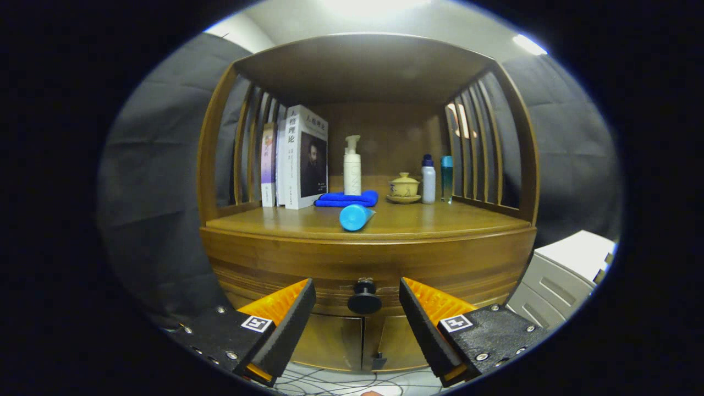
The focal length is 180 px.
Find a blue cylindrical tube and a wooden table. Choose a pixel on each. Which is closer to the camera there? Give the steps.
Blue cylindrical tube: pixel (355, 216), depth: about 20.6 cm
Wooden table: pixel (440, 223), depth: about 24.1 cm
Depths: 20.6 < 24.1
Closer to the camera: blue cylindrical tube
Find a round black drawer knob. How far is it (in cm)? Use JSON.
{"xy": [364, 300], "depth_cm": 15.6}
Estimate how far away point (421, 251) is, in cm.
18.8
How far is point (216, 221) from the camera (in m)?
0.23
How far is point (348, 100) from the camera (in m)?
0.49
